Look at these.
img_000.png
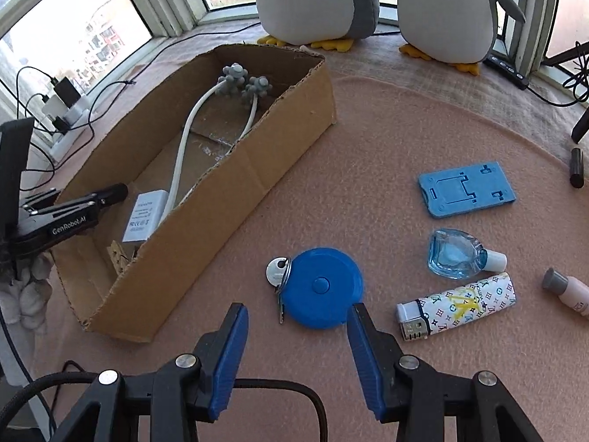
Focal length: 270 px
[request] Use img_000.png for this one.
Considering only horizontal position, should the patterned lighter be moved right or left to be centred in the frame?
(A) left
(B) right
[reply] A
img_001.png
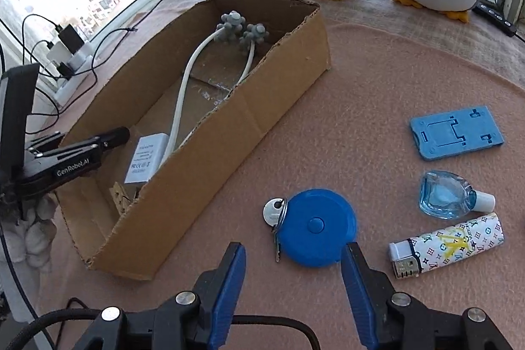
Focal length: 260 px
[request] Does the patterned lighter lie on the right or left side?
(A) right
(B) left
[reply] A
